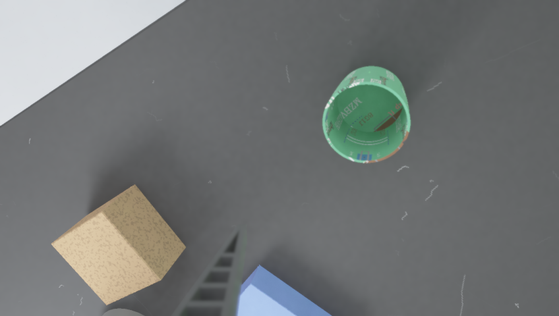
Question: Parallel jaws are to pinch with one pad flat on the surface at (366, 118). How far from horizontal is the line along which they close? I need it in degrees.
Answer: Approx. 90 degrees

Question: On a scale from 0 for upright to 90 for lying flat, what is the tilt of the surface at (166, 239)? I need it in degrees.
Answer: Approx. 0 degrees

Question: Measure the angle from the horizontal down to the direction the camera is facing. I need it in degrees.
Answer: Approx. 61 degrees

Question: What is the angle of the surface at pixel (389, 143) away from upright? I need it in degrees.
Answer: Approx. 1 degree

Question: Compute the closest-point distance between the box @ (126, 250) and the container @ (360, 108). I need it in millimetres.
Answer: Approx. 187 mm

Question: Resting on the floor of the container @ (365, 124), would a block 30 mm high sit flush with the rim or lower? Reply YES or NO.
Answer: YES

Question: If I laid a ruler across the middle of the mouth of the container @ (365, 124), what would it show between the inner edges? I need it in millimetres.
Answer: Approx. 46 mm

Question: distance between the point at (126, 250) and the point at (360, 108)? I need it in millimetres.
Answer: Approx. 215 mm

